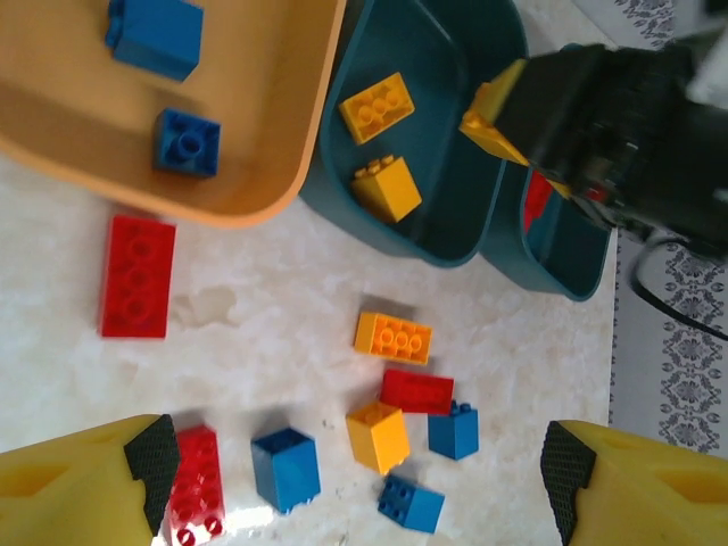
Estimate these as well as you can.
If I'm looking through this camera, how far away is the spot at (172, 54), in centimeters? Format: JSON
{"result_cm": 23.6}
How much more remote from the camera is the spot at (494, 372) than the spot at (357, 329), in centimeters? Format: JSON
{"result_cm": 11.0}
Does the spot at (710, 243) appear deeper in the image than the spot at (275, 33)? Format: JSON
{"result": false}
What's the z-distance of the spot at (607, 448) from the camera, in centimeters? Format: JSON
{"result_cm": 7.6}
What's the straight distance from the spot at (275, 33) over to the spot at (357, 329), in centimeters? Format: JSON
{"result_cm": 22.1}
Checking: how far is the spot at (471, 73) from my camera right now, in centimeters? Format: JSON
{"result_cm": 42.4}
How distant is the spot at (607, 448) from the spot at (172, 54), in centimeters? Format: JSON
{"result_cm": 25.9}
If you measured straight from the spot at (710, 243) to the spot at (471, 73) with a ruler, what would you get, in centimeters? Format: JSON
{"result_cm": 29.8}
